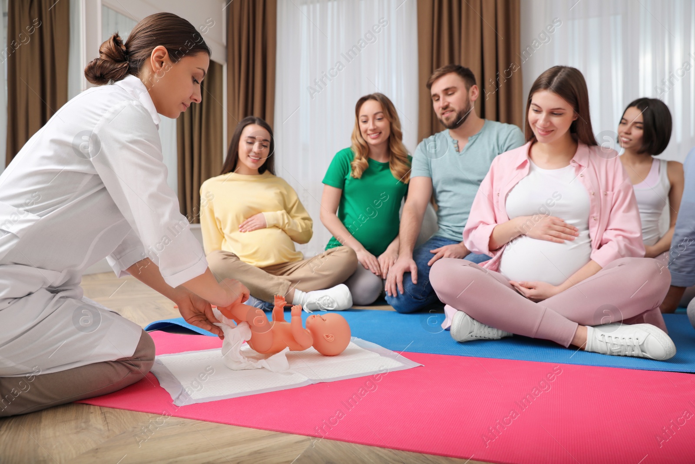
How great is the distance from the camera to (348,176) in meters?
2.55

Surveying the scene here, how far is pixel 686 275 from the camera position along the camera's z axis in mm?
2059

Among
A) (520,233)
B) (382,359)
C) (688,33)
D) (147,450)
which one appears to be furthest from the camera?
(688,33)

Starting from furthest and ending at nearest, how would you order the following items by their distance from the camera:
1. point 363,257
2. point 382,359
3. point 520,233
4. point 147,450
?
point 363,257 > point 520,233 > point 382,359 > point 147,450

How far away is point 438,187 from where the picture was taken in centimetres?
233

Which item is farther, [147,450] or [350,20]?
[350,20]

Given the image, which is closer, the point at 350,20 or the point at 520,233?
the point at 520,233

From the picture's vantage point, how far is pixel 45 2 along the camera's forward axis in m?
2.85

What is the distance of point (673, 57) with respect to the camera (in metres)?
3.48

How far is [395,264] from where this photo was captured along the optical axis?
2139 mm

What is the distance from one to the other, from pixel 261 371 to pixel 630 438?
2.55 ft

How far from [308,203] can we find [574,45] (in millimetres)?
2412

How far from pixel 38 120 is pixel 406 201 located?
2.09 m

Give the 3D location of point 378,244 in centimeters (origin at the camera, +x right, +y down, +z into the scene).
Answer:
(16, 6, 254)

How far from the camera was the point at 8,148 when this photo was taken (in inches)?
104

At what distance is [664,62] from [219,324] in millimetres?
3661

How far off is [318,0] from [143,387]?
13.0ft

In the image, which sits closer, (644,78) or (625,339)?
(625,339)

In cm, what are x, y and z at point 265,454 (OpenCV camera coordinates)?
(-13, 35, 80)

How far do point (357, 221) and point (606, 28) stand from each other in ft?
8.25

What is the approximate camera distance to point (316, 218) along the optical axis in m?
4.43

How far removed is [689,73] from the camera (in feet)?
11.3

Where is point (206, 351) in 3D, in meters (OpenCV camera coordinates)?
(-0.40, 0.34, 1.42)
